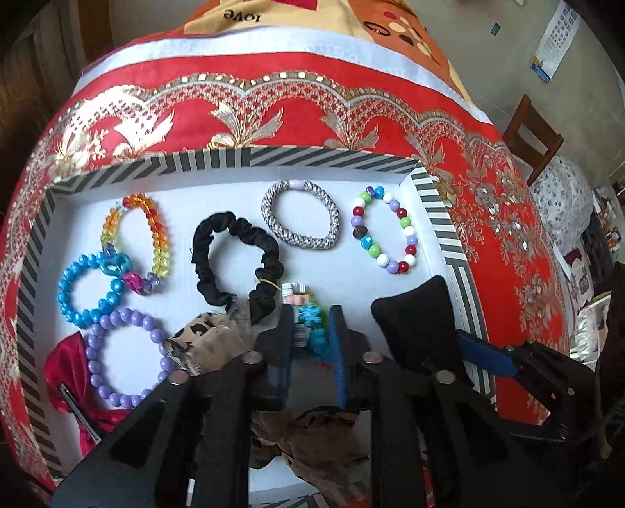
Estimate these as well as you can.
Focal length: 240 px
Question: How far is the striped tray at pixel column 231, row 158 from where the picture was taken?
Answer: Around 153 millimetres.

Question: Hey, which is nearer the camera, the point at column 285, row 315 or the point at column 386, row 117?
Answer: The point at column 285, row 315 is closest.

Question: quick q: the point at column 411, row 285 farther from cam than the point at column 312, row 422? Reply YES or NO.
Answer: YES

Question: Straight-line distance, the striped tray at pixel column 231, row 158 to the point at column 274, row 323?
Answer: Estimated: 116 millimetres.

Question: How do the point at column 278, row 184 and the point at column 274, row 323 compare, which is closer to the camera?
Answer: That would be the point at column 274, row 323.

